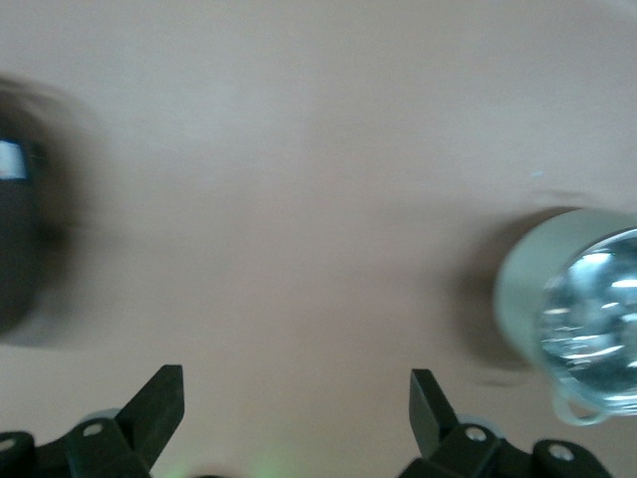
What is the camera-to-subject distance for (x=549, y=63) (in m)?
0.522

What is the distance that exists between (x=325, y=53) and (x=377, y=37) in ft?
0.240

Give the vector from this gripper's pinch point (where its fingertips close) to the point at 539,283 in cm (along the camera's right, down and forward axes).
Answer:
(27.8, -1.3, 30.5)

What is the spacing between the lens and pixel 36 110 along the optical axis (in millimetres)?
551

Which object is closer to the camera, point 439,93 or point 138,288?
point 439,93

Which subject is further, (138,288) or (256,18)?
(138,288)

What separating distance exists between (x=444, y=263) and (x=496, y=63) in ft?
0.946

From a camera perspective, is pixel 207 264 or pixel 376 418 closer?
pixel 207 264

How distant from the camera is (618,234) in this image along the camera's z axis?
1.420 feet

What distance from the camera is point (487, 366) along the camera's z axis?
61.7 cm

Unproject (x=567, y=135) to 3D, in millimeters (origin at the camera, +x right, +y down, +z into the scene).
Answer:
(348, -152, 541)

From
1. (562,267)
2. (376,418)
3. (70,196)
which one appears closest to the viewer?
(562,267)

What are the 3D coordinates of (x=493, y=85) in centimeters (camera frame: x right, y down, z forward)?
(23.7, -21.9, 53.0)

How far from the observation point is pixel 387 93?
21.07 inches

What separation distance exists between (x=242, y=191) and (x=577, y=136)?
1.593 ft

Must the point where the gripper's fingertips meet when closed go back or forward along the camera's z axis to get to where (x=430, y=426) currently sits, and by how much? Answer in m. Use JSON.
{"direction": "back", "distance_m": 0.041}

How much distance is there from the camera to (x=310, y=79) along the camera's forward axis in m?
0.534

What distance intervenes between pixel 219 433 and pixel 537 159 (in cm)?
66.6

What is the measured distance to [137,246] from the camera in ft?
1.935

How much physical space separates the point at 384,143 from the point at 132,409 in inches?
19.56

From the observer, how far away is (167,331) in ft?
2.028

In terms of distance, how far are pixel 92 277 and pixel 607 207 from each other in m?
0.788

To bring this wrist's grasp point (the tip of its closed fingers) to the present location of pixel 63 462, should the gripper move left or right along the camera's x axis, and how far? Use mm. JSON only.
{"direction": "left", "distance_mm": 56}

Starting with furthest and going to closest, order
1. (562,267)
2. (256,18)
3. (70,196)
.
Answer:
(70,196), (256,18), (562,267)

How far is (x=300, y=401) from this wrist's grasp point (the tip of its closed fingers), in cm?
51.5

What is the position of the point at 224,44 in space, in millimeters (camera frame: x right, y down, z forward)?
(-134, -274, 527)

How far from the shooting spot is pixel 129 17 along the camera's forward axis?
0.522 meters
